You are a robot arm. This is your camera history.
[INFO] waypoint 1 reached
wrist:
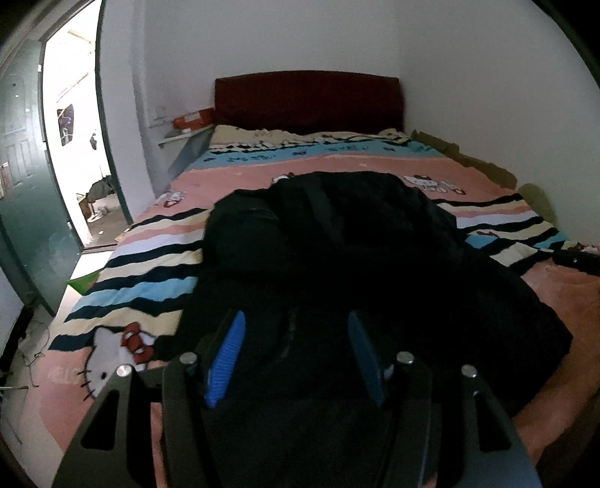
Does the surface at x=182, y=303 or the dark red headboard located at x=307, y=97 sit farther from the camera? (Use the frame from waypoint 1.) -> dark red headboard located at x=307, y=97
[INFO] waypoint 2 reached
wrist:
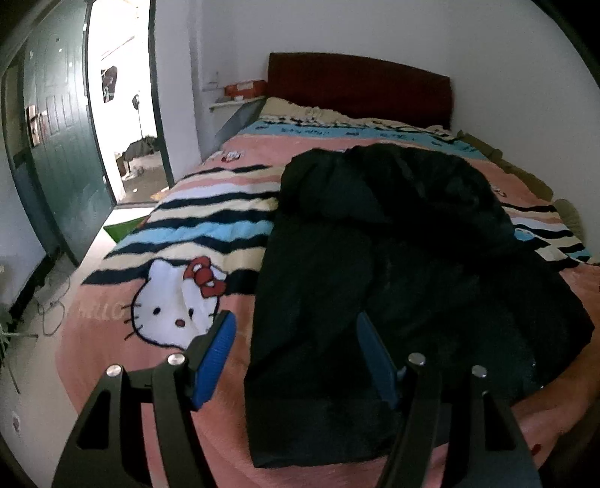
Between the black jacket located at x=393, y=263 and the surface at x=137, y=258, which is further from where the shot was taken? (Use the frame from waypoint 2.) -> surface at x=137, y=258
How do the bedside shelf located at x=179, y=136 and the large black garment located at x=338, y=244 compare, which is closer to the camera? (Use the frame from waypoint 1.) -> large black garment
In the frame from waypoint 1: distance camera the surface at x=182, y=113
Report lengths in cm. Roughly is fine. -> 140
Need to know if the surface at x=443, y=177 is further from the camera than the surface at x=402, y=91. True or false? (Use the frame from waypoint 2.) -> false
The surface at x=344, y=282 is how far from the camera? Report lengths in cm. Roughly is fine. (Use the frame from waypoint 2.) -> 22
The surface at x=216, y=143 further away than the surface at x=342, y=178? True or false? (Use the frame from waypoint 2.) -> true
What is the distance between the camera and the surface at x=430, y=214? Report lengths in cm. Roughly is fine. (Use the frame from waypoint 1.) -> 28
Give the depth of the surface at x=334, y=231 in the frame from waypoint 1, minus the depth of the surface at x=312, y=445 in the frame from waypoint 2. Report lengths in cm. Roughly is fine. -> 18
